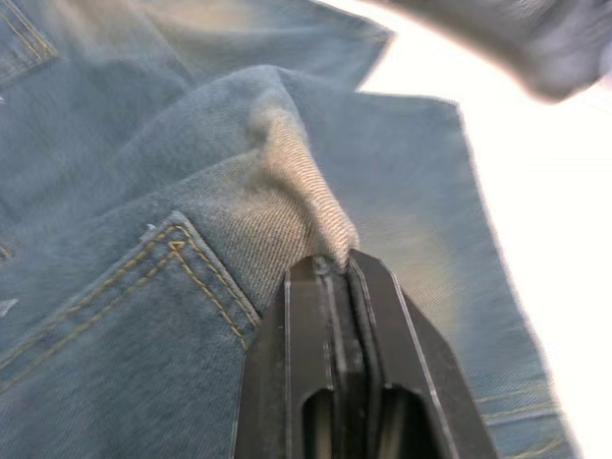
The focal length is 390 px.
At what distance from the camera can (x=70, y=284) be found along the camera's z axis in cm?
10.3

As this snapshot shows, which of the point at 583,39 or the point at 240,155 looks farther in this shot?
the point at 583,39

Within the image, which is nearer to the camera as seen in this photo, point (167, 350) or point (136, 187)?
point (167, 350)

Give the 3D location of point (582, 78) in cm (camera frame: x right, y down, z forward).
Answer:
(19.9, -10.9, 27.3)

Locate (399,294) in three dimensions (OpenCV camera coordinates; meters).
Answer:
(0.018, 0.013, 0.074)

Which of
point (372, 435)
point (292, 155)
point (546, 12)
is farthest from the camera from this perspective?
point (546, 12)

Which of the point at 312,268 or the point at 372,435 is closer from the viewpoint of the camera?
the point at 372,435

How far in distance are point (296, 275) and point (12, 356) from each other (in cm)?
7.6

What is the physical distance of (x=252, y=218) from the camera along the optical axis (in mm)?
103

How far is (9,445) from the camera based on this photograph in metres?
0.08

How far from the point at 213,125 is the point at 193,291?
5.8cm

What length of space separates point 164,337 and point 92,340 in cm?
1.8

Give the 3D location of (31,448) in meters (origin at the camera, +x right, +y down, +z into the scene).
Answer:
(-0.060, 0.048, 0.084)

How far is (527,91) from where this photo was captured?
253 mm

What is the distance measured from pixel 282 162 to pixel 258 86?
0.159 ft

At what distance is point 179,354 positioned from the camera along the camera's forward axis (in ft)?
0.31

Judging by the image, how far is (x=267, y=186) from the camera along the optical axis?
0.11 meters

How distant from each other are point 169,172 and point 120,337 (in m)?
0.05

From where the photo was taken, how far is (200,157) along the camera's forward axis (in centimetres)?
12.3

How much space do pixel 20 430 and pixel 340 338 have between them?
0.08 meters

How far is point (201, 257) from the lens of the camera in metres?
0.10

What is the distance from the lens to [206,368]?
0.306 feet

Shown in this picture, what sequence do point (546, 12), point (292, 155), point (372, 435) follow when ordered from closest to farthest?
point (372, 435), point (292, 155), point (546, 12)
